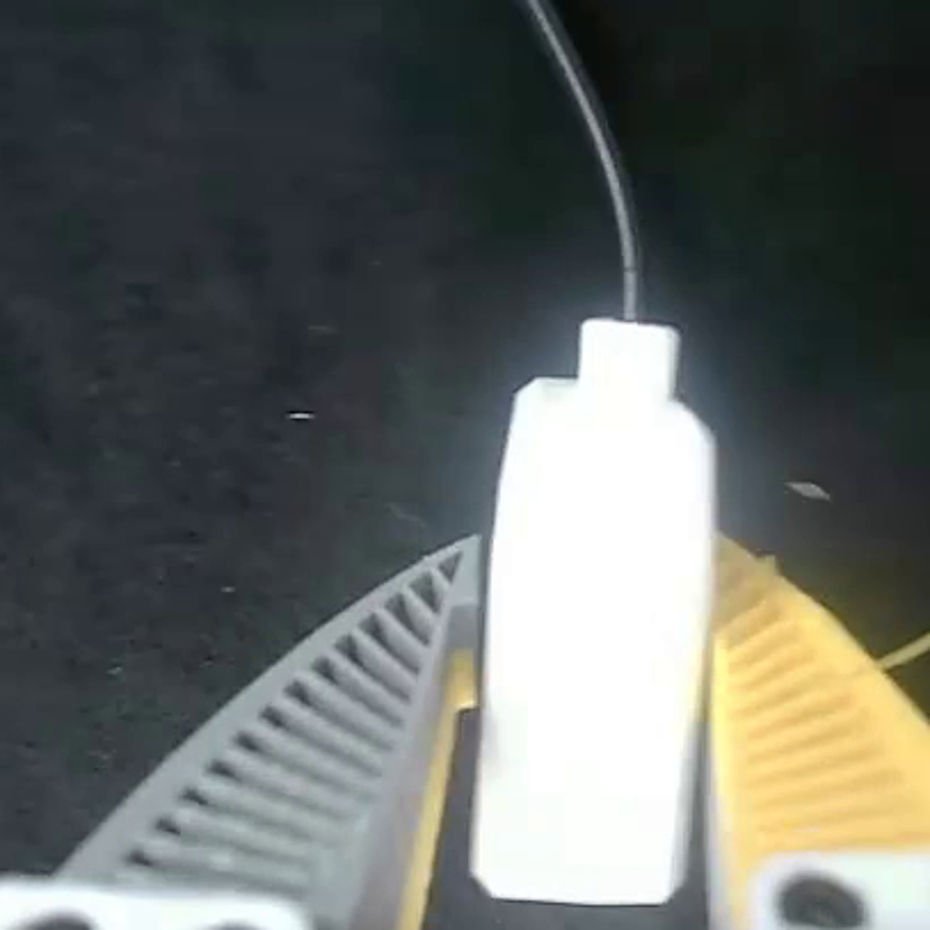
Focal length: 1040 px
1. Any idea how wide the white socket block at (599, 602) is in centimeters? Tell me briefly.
Somewhere near 2.2 cm.
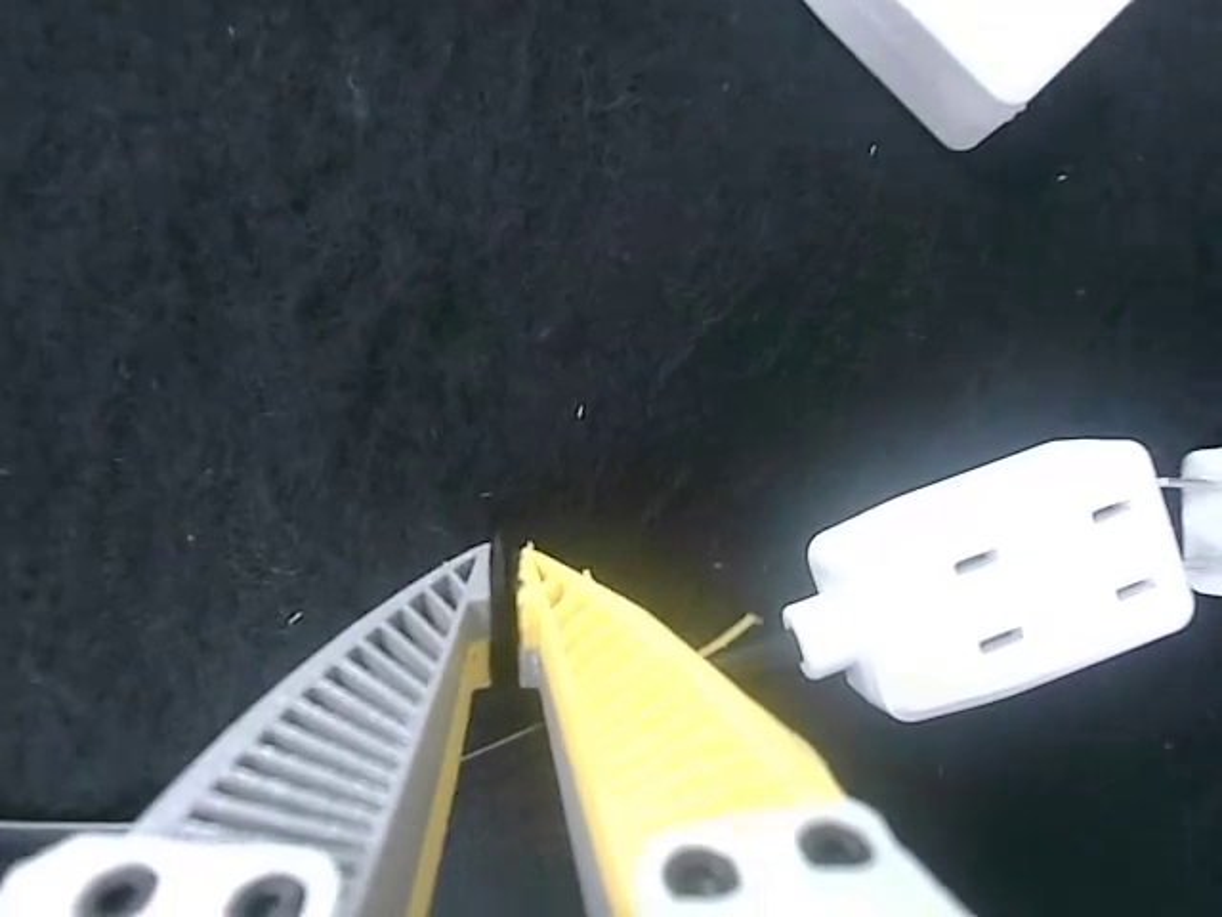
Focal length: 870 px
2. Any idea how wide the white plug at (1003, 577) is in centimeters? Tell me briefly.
Somewhere near 3.1 cm.
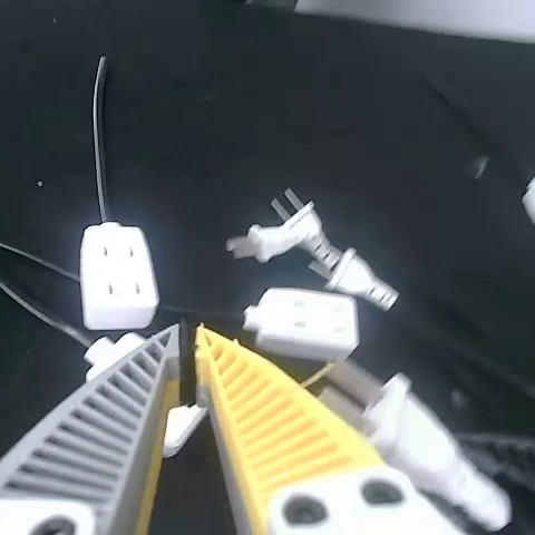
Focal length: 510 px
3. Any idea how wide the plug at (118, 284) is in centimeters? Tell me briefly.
Somewhere near 3.2 cm.
